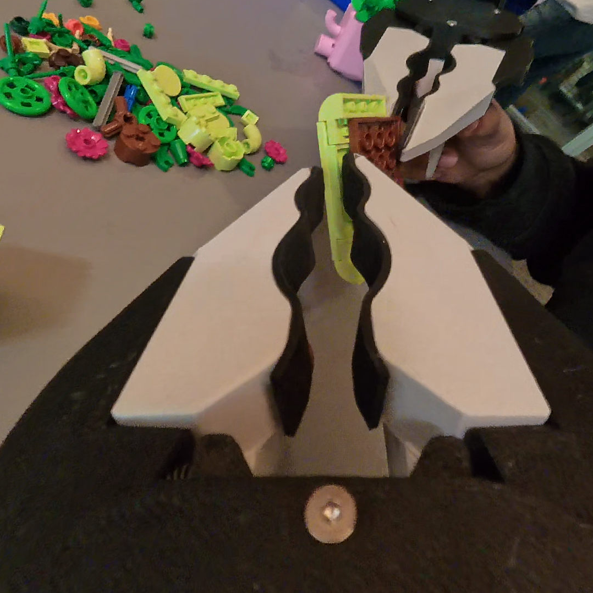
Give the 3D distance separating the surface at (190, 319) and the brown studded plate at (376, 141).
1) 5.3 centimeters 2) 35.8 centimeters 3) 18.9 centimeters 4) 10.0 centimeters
4) 10.0 centimeters
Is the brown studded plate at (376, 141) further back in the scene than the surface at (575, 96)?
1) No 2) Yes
1) No
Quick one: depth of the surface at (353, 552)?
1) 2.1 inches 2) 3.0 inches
1) 2.1 inches
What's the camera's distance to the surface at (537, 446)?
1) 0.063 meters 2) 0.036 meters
1) 0.063 meters
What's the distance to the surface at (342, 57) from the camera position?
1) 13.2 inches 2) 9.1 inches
1) 13.2 inches
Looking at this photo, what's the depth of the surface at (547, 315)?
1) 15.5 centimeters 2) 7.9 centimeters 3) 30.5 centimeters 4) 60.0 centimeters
2) 7.9 centimeters
